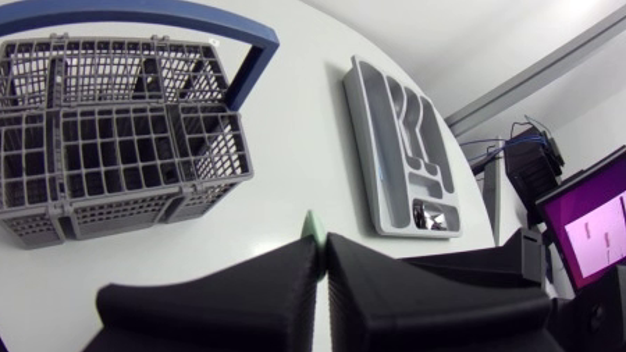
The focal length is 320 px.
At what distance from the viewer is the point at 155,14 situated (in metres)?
0.136

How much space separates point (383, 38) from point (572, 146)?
65.24 inches

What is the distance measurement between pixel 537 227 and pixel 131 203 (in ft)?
5.108

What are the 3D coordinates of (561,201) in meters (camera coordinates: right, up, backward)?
(0.928, -0.108, -0.913)

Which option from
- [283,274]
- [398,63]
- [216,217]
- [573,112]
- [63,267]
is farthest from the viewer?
[573,112]

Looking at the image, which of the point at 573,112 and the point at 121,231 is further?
the point at 573,112

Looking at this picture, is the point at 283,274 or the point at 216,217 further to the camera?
the point at 216,217

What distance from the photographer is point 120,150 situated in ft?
0.647

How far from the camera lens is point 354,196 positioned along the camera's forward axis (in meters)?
0.509

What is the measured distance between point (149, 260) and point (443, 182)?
0.622 m

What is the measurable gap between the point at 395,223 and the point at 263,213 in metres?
0.258

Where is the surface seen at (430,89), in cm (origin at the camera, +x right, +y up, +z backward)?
(45.4, 33.1, -112.6)

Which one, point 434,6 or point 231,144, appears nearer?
point 231,144

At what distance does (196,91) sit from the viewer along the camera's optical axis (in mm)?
263

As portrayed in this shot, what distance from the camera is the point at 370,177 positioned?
0.514 m

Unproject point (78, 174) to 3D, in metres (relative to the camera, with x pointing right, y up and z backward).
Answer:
(-0.156, -0.001, -0.168)

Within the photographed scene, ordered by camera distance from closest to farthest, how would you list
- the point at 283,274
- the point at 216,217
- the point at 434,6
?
the point at 283,274, the point at 216,217, the point at 434,6

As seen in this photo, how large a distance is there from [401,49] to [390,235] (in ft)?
2.128

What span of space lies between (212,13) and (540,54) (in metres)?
1.312

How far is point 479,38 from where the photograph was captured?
0.878m

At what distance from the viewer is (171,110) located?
0.234 metres

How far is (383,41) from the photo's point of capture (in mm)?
873

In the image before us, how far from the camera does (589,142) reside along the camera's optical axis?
1.447m
